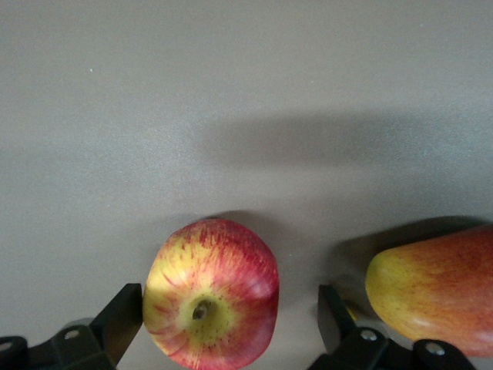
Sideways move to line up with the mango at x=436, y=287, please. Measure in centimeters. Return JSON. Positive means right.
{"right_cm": 10.2}
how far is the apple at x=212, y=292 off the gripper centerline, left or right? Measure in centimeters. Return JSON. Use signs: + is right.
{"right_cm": -0.6}
